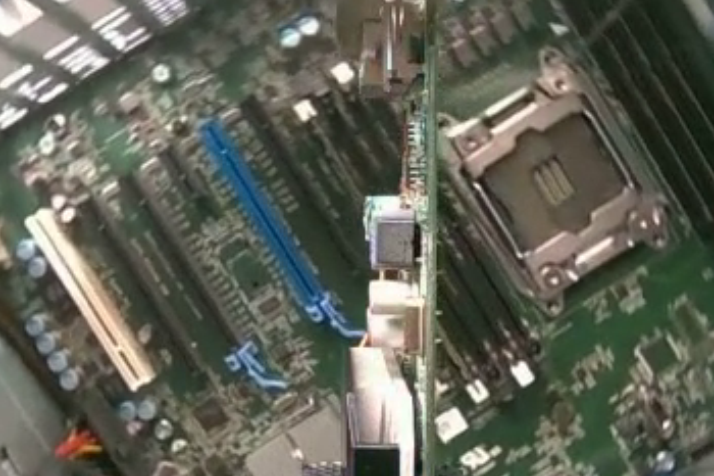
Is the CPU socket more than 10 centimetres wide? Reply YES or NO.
NO

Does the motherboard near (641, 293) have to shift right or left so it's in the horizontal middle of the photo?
left

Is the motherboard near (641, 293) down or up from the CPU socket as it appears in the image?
down

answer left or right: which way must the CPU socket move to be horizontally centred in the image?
left

